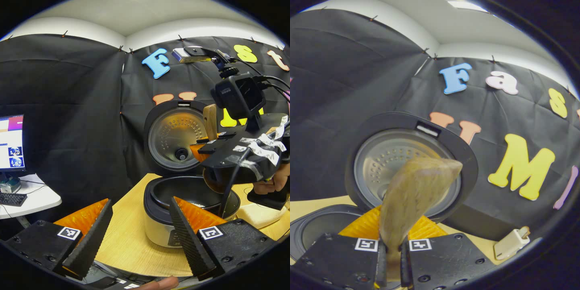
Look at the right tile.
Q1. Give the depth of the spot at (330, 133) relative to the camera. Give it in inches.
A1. 27.8in

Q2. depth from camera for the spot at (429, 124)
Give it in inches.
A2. 8.0in

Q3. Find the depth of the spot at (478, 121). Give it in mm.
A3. 809mm

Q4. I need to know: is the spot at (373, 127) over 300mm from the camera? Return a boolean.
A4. false

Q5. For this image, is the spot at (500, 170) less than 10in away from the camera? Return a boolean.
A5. false

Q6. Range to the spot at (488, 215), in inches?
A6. 22.4in

